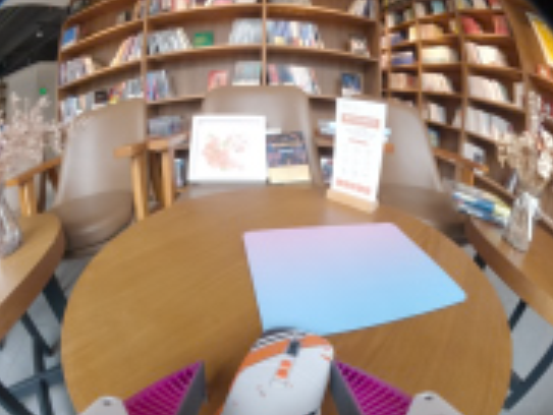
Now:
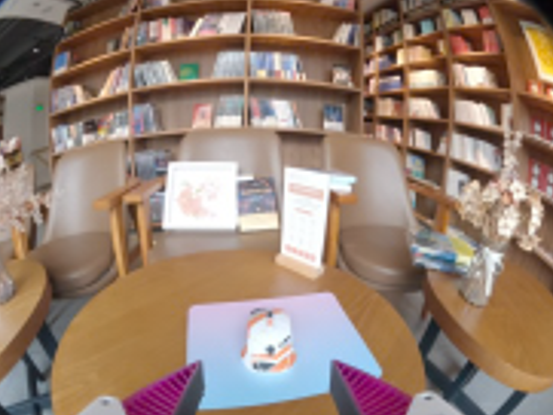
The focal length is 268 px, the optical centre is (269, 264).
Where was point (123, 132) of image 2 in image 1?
[138, 97]
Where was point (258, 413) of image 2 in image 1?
[355, 338]
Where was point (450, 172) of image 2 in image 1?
[465, 144]
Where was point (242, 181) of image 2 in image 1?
[271, 135]
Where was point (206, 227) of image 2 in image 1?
[233, 179]
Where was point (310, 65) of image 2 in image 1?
[326, 35]
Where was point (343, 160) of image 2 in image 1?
hidden
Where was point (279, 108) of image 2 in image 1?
[297, 74]
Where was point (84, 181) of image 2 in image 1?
[99, 140]
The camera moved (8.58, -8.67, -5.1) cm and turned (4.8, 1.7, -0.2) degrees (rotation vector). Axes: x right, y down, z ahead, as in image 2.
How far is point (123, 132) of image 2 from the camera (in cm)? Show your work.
Same point in image 1: (138, 97)
Lens distortion: too large to triangulate
Estimated depth ≈ 162.4 cm
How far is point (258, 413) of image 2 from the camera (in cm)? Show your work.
Same point in image 1: (355, 338)
Lens distortion: too large to triangulate
Estimated depth ≈ 28.0 cm
